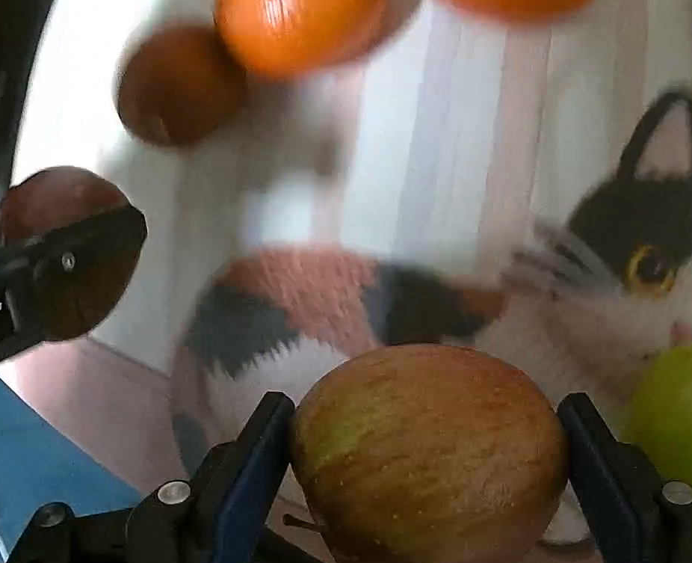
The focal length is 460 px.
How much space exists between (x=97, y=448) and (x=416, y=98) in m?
0.290

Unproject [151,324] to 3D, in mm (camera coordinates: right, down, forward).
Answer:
(-104, 22, 229)

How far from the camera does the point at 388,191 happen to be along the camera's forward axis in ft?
0.540

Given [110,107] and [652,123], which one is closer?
[652,123]

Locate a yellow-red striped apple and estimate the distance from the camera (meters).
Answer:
(429,460), 0.083 meters

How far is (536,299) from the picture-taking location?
14.3 centimetres

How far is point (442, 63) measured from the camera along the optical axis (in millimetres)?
152

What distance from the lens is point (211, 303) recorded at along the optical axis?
0.679ft

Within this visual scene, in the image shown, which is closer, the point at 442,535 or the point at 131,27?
the point at 442,535

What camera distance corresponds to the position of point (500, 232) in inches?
5.80

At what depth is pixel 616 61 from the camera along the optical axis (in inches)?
4.88

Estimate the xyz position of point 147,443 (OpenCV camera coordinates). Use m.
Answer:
(-0.118, 0.092, 0.240)

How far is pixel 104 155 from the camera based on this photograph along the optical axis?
0.246 meters

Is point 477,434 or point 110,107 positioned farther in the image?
point 110,107

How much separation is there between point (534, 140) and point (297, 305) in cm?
10.9

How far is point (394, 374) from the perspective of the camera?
0.097m

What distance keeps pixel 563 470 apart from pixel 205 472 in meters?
0.077

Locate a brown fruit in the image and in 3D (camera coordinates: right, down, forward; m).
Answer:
[176,87], at (-0.066, -0.072, 0.155)

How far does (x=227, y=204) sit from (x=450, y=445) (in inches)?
5.97
